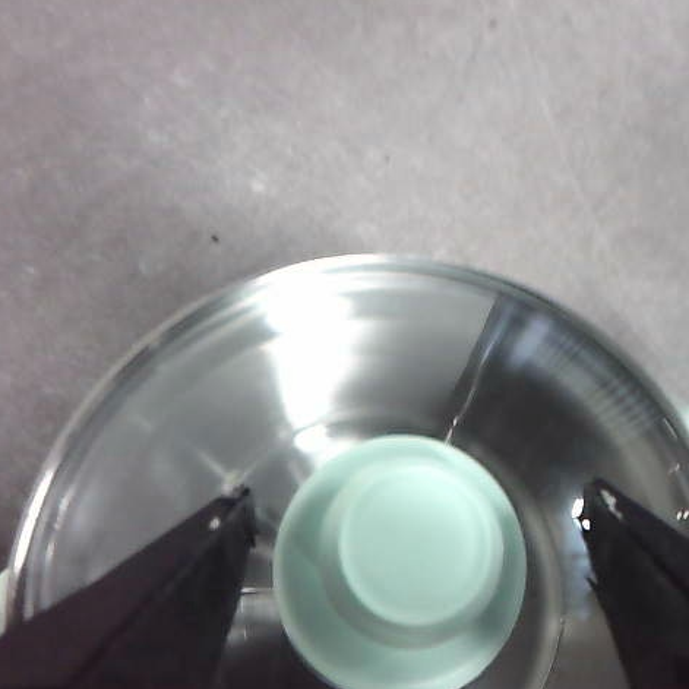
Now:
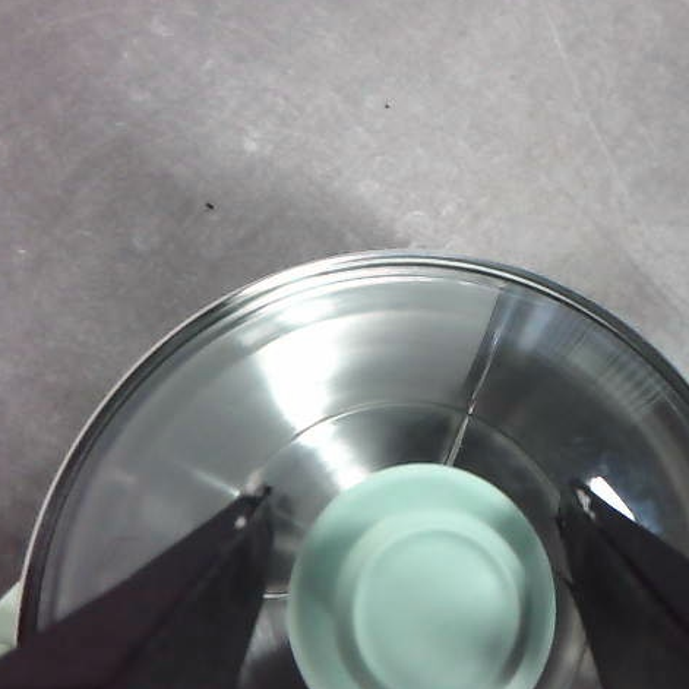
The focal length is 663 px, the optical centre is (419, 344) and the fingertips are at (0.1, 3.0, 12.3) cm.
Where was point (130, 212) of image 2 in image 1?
[139, 241]
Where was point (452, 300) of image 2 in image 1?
[448, 307]
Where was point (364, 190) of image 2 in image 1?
[363, 232]
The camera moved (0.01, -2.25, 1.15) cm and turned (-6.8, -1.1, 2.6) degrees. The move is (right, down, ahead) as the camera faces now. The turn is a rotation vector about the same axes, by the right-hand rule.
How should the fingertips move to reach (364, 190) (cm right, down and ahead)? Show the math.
In image 1: (363, 232)
Lens distortion: small
Corrected for the turn = (363, 232) rotated by (6.8, 1.1, -2.6) degrees = (367, 152)
Disparity in y = 152 - 190 = -38 px
Pixels from centre = 152 - 344 = -192 px
Depth = (focal length * move down - pixels from centre * move ahead) / disparity = (663 * (-2.25) - (-192) * 1.15) / (-38) = (-1491.75 - (-220.8)) / (-38) = -1270.95 / (-38) = 33.4 cm
Right of the camera = (x - centre x) * depth / focal length = (364 - 419) * 33.4 / 663 = -2.8 cm
Down from the camera = (y - centre y) * depth / focal length = (190 - 344) * 33.4 / 663 = -7.8 cm
Offset = (right, down, depth) - fingertips = (-2.8, -7.8, 33.4) - (0.1, 3.0, 12.3) = (-2.9, -10.8, 21.1) cm
Between the fingers? no
